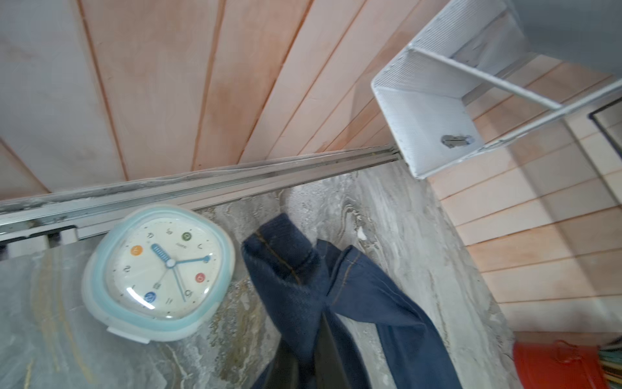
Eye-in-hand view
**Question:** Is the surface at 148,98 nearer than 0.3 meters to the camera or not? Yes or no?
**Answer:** Yes.

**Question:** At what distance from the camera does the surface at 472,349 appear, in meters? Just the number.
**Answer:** 0.38

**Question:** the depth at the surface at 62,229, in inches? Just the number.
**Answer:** 8

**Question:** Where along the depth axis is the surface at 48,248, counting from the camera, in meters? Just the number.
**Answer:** 0.18

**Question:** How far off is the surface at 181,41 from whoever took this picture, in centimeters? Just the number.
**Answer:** 15

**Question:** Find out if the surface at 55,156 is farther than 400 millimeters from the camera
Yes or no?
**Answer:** No.

